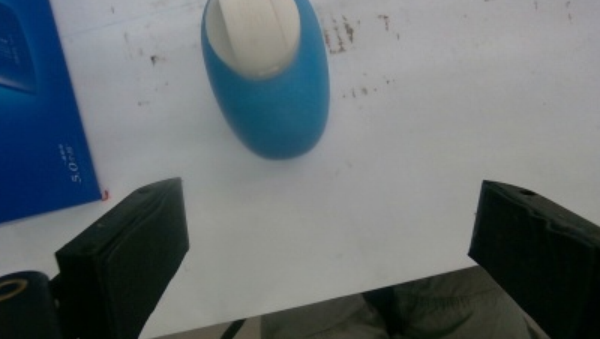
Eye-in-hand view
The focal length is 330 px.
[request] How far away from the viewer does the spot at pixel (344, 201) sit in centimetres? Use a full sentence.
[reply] Relative to the camera, the spot at pixel (344, 201) sits at a depth of 30.4 centimetres.
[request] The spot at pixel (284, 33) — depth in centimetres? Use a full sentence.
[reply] The distance between the lens and the spot at pixel (284, 33) is 11.1 centimetres.
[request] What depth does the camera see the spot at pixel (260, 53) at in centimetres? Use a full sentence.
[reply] The spot at pixel (260, 53) lies at roughly 11.2 centimetres from the camera.
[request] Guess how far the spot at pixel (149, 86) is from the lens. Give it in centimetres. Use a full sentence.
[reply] The spot at pixel (149, 86) sits 29.8 centimetres from the camera.
